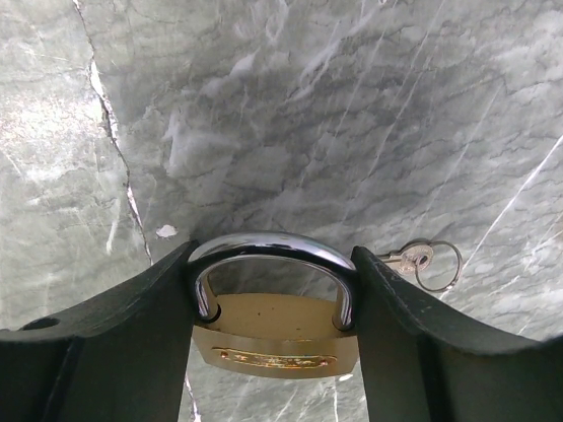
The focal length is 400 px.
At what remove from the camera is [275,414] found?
0.236m

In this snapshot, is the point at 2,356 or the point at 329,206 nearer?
the point at 2,356

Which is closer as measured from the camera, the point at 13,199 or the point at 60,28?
the point at 60,28

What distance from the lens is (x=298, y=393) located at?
0.746 feet

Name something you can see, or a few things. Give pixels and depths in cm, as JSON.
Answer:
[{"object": "brass padlock", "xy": [268, 337], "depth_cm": 13.8}]

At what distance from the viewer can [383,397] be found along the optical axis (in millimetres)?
92

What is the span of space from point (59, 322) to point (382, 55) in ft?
0.369

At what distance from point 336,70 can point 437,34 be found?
0.113 ft

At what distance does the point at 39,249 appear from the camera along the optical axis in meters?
0.141

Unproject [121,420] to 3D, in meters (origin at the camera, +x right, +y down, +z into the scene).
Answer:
(-0.031, 0.041, 0.079)

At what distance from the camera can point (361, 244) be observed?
0.169m

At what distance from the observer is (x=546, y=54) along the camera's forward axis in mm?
134

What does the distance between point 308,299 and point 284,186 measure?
0.146 feet

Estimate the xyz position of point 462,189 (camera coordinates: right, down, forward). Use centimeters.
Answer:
(7.5, -0.9, 16.2)

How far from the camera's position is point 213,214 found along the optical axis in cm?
14.6

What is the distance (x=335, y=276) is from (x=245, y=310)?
0.042 m

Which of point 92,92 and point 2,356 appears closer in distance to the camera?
point 2,356

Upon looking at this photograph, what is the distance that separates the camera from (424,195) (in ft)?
0.525
